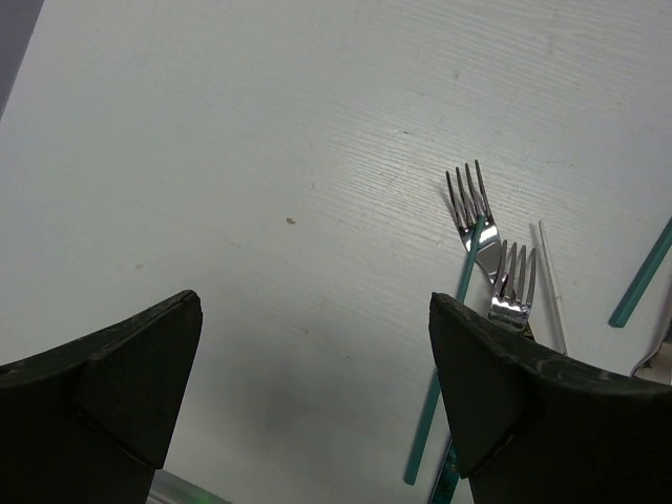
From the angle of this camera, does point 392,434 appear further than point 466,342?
Yes

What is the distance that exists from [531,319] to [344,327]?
0.411ft

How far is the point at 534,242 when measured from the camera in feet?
0.898

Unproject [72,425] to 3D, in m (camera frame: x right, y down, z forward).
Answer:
(-0.048, 0.032, 0.077)

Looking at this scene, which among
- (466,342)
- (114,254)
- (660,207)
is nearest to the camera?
(466,342)

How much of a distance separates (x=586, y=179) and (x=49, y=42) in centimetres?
41.1

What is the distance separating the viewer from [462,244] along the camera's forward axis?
279mm

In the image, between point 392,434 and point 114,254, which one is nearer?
point 392,434

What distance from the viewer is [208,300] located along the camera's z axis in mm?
302

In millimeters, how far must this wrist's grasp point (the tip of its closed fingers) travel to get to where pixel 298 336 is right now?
150

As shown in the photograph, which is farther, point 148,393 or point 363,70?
point 363,70

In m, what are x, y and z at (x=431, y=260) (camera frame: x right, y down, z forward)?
(0.070, 0.003, 0.282)

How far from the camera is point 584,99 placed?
10.65 inches

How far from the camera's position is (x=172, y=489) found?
30.4 cm

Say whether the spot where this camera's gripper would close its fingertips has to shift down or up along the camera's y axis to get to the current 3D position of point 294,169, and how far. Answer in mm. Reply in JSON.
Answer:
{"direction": "up", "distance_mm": 78}

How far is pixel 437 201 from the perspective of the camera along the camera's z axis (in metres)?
0.282

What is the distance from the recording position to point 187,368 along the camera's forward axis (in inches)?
5.43

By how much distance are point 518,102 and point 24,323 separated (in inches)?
15.84

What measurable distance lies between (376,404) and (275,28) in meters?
0.278

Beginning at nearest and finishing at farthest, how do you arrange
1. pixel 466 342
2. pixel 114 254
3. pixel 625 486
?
pixel 625 486, pixel 466 342, pixel 114 254

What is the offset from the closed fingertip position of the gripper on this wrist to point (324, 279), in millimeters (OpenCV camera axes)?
(3, 0, 142)

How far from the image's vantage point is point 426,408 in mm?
280

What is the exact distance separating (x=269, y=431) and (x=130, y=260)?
16.3cm

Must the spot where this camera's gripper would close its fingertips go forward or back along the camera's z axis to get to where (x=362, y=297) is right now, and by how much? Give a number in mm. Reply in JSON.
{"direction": "forward", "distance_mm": 138}

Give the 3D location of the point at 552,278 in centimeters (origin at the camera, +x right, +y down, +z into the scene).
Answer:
(14.9, 1.5, 27.1)

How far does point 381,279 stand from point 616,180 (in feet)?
0.549

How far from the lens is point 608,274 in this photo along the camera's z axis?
268mm
